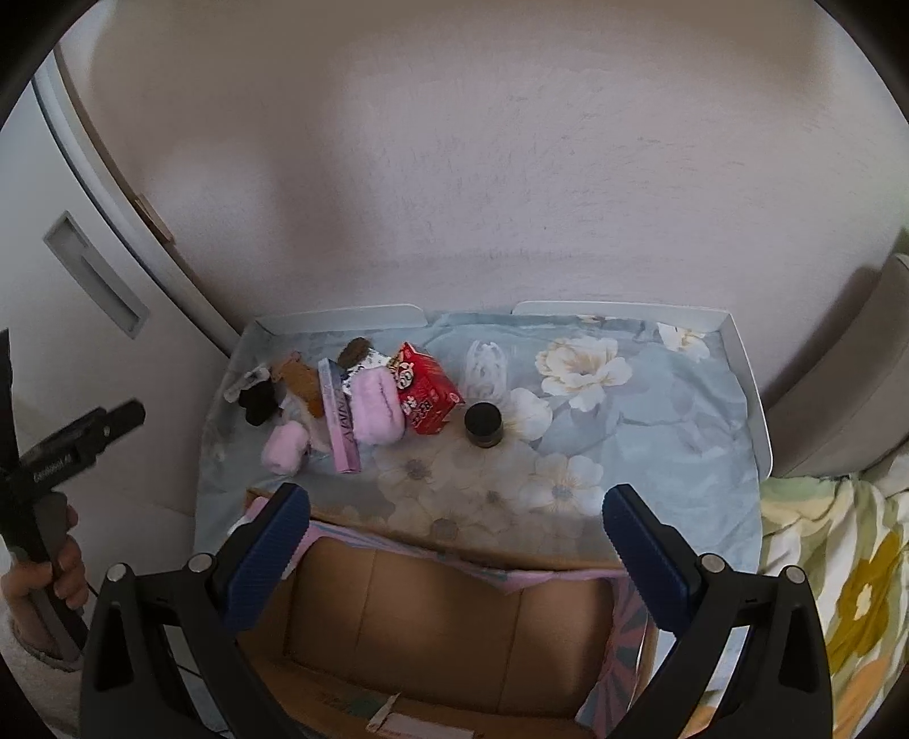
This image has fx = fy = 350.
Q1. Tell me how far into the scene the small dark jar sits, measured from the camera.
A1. 314 mm.

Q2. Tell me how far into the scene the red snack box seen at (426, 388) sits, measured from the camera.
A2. 324 mm.

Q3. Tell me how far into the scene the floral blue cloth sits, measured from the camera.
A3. 304 mm.

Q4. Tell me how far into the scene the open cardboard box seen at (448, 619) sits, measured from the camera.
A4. 246 mm.

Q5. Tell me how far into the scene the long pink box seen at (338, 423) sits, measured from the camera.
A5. 339 mm.

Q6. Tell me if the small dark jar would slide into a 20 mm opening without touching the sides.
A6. No.

